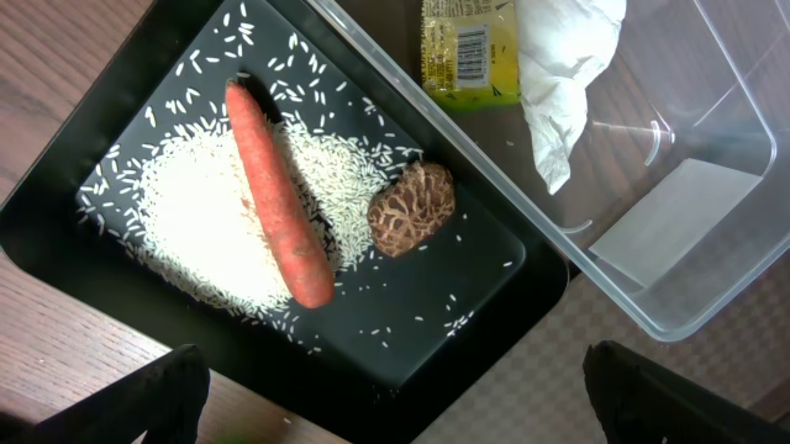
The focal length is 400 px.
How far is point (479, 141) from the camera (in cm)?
25.7
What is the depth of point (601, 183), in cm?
28.4
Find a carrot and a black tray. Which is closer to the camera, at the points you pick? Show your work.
Carrot: at (303, 263), depth ≈ 23.1 cm
Black tray: at (372, 390), depth ≈ 30.9 cm
Comparison: 23.1 < 30.9
Answer: carrot
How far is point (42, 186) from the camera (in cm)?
19.2
